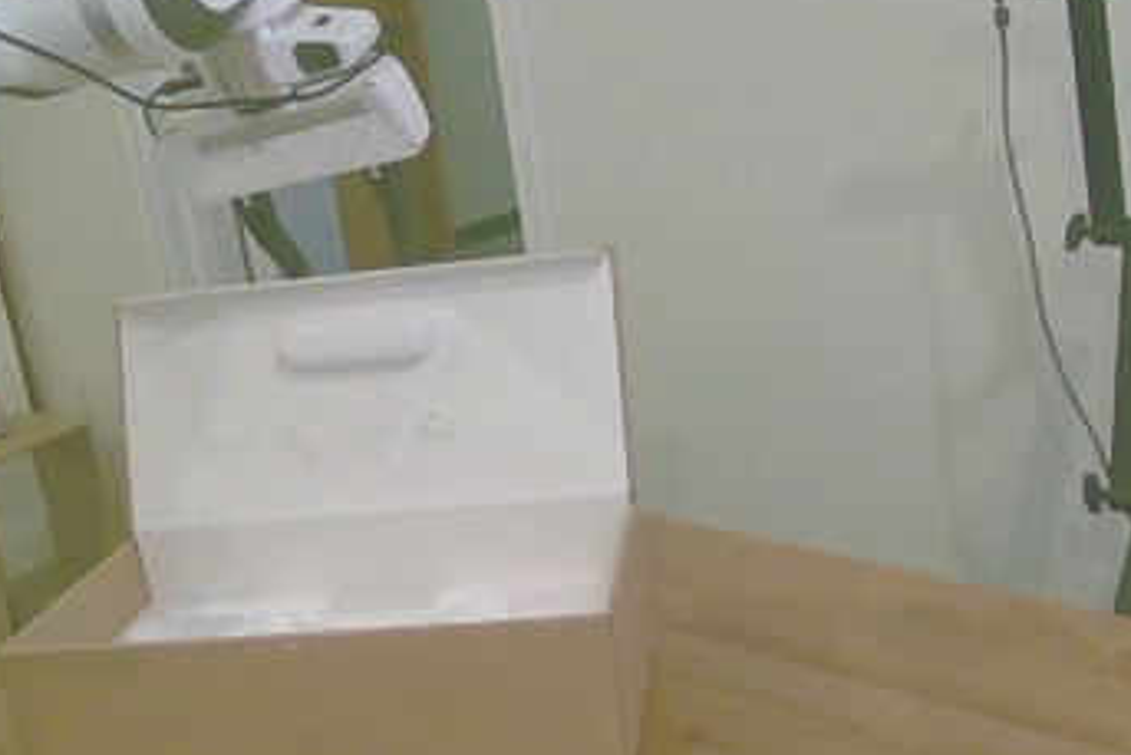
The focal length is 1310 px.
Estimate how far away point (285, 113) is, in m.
0.945
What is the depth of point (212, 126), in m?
0.955
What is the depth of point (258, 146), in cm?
95.9
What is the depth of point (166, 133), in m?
0.964
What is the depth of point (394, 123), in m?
0.934
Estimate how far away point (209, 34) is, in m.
0.814
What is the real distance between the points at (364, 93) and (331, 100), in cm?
2.7
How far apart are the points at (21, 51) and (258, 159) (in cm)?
18.9
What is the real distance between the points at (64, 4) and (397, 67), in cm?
22.7
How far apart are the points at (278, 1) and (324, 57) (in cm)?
5.0
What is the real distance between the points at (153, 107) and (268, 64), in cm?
12.8
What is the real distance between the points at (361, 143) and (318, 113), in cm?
3.7
